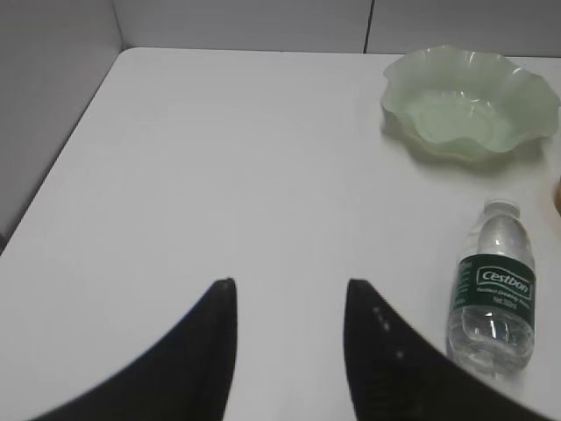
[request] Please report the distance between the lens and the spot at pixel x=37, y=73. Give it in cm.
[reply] Its depth is about 48.4 centimetres.
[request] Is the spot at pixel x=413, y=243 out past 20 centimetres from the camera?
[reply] yes
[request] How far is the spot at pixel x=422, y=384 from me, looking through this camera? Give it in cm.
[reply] Roughly 7.0 centimetres from the viewpoint.
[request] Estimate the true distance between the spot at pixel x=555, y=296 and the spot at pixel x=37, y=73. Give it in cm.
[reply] Roughly 57.8 centimetres in a straight line.
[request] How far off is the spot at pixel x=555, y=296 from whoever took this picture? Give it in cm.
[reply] It's 40.1 centimetres away.
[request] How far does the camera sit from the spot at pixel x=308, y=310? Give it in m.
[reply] Maybe 0.389 metres.
